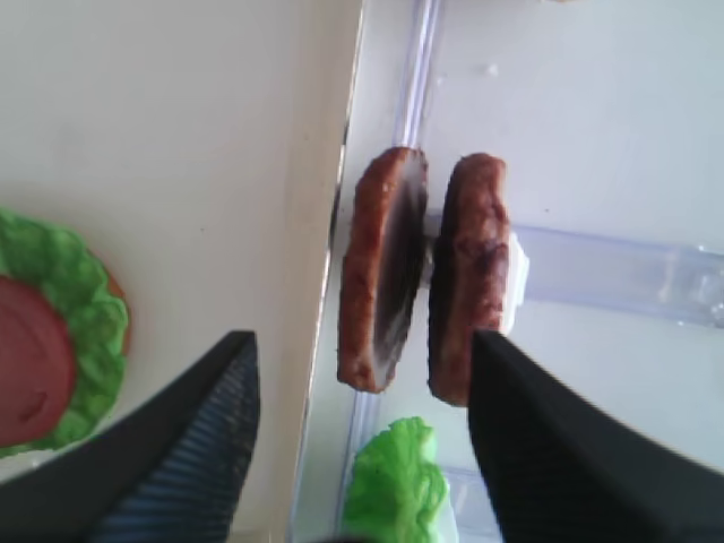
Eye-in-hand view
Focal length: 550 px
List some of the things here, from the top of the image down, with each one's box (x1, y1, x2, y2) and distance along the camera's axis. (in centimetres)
1. clear plastic container: [291, 0, 724, 542], 23.9 cm
2. brown meat patty: [337, 147, 428, 393], 17.0 cm
3. brown meat patty: [429, 154, 510, 406], 16.0 cm
4. green lettuce leaf: [0, 208, 129, 458], 24.2 cm
5. red tomato slice: [0, 276, 76, 447], 24.2 cm
6. green lettuce leaf: [343, 417, 448, 543], 25.8 cm

